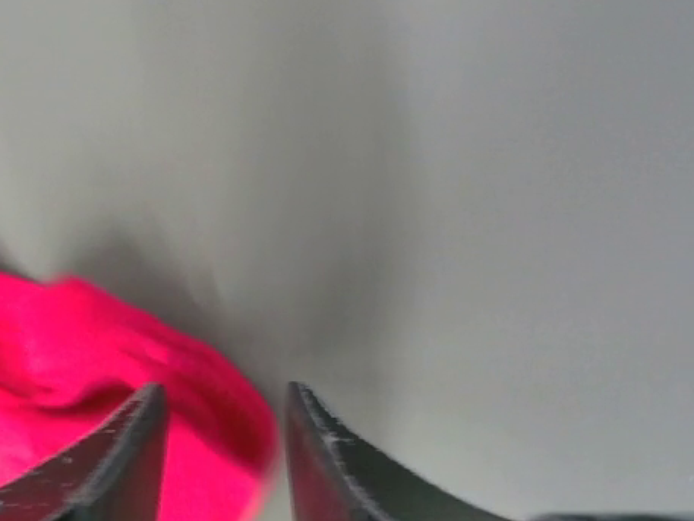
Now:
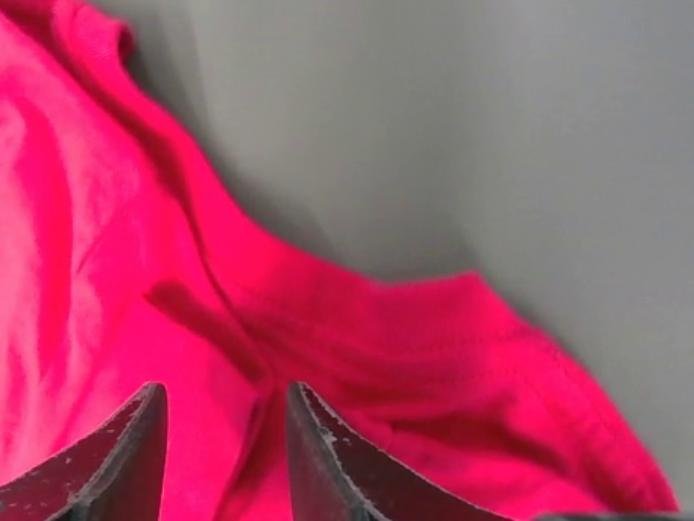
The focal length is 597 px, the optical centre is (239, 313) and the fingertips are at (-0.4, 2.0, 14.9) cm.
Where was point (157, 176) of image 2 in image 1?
out of view
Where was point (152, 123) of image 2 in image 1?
out of view
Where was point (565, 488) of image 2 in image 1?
[198, 442]
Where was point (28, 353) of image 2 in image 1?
out of view
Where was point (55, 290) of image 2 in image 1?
out of view
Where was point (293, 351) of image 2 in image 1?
out of view
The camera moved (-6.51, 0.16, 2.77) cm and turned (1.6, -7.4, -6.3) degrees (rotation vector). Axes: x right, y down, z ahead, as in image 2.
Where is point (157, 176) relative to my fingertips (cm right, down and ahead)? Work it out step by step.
Match in image 1: out of view, so can't triangulate
Depth by eye ≈ 16.3 cm
Right of the camera = (x - centre x) * depth / focal length = (157 - 239) * 16.3 / 597 = -2.2 cm
Down from the camera = (y - centre y) * depth / focal length = (176 - 313) * 16.3 / 597 = -3.7 cm
From the fingertips = (right, down, depth) - fingertips = (-2.2, -3.7, 16.3) - (-0.4, 2.0, 14.9) = (-1.8, -5.7, 1.4) cm
If I closed now, would that point be between the fingertips? no
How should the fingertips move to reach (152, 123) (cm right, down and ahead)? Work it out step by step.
Match in image 1: out of view, so can't triangulate
Depth by eye ≈ 16.3 cm
Right of the camera = (x - centre x) * depth / focal length = (152 - 239) * 16.3 / 597 = -2.4 cm
Down from the camera = (y - centre y) * depth / focal length = (123 - 313) * 16.3 / 597 = -5.2 cm
From the fingertips = (right, down, depth) - fingertips = (-2.4, -5.2, 16.3) - (-0.4, 2.0, 14.9) = (-2.0, -7.2, 1.4) cm
If I closed now, would that point be between the fingertips? no
